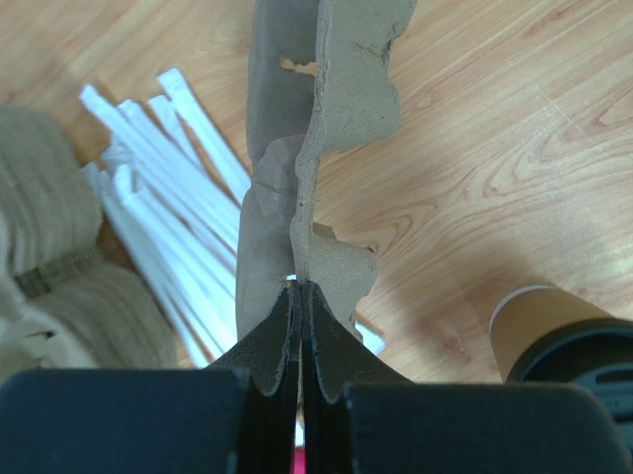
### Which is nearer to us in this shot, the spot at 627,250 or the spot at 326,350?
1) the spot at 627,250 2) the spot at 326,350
2

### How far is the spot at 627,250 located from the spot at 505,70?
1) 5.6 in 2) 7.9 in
1

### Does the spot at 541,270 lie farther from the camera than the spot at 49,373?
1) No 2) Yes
2

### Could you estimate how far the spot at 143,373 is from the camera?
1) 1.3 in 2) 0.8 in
1

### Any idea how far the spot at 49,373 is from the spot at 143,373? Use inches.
0.3 in

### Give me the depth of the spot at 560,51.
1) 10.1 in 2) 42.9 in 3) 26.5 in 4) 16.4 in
1

